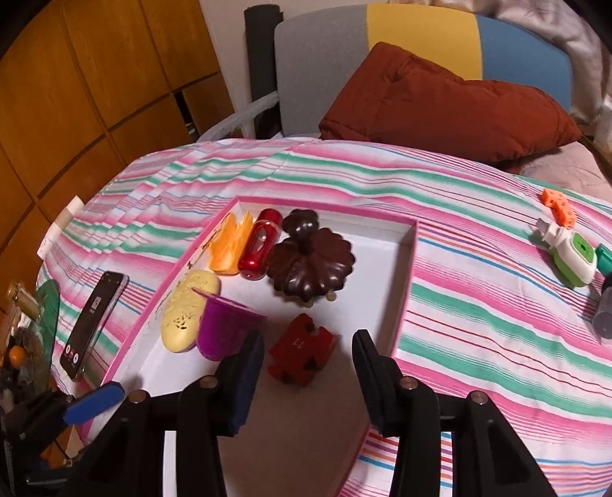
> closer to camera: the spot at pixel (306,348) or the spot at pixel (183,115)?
The spot at pixel (306,348)
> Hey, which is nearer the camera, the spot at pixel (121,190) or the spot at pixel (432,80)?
The spot at pixel (432,80)
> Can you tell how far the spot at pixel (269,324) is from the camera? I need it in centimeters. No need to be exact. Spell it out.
Eighteen centimetres
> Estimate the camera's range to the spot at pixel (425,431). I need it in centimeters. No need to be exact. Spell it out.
Five centimetres
